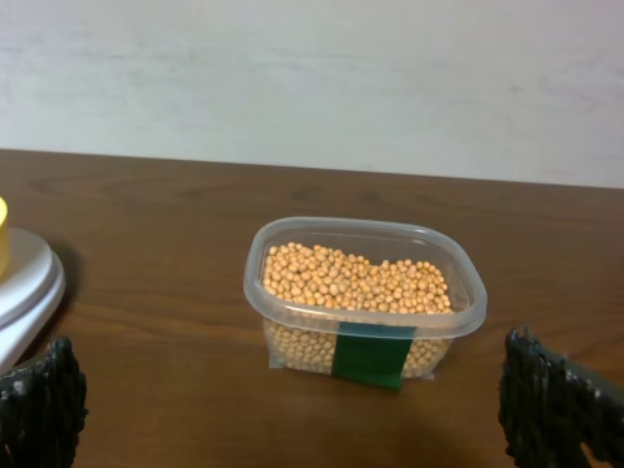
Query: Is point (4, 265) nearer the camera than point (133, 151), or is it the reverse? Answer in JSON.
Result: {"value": "point (4, 265)"}
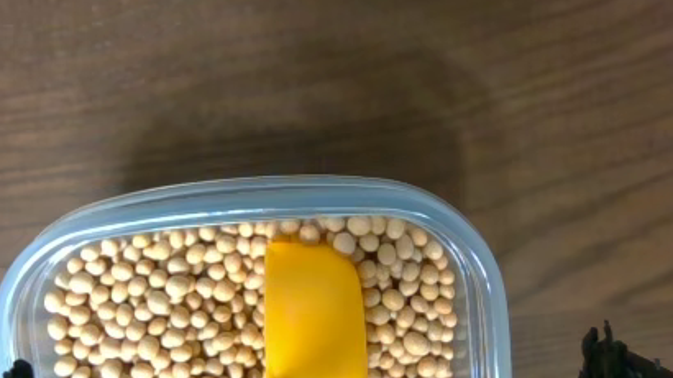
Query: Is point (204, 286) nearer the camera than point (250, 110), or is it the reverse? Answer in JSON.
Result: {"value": "point (204, 286)"}
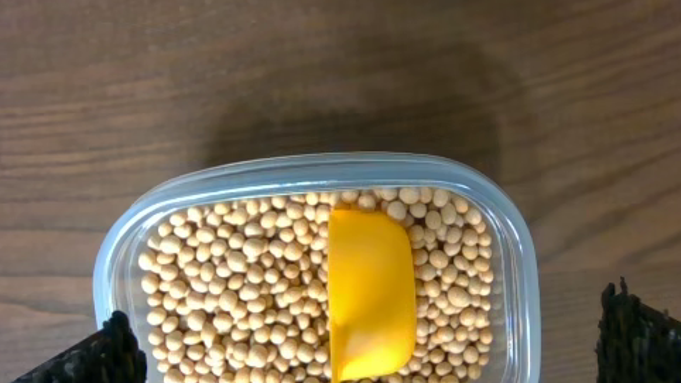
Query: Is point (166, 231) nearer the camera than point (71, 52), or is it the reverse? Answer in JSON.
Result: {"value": "point (166, 231)"}
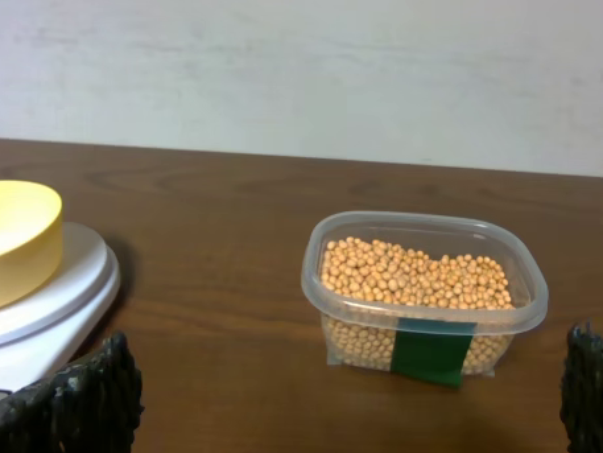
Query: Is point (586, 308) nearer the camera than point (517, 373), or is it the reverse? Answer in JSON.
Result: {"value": "point (517, 373)"}
